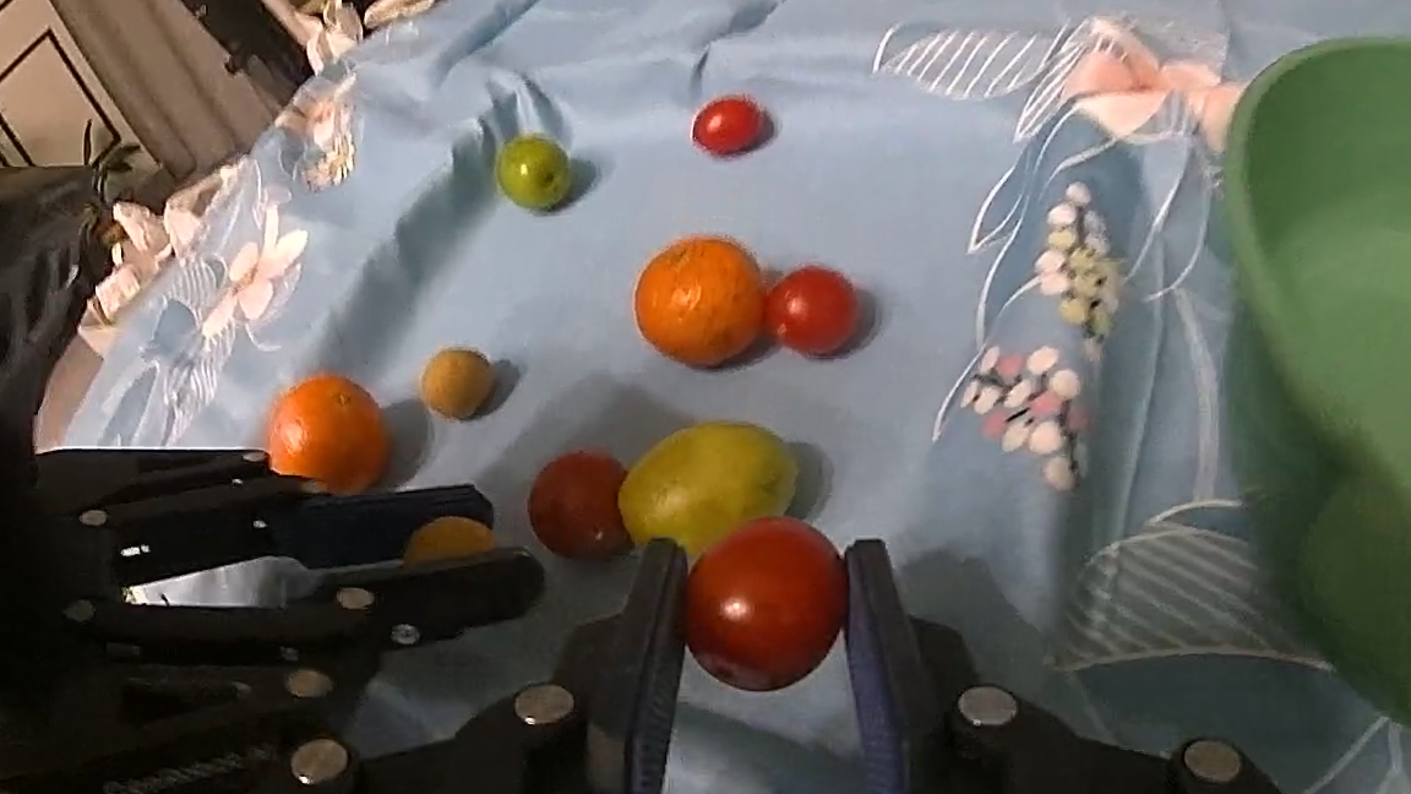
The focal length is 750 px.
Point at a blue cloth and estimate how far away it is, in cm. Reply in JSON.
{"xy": [996, 41], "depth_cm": 27.0}
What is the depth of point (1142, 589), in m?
0.158
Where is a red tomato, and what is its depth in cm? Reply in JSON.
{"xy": [771, 588], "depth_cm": 10.4}
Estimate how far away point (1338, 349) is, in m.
0.175
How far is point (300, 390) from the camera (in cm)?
22.8
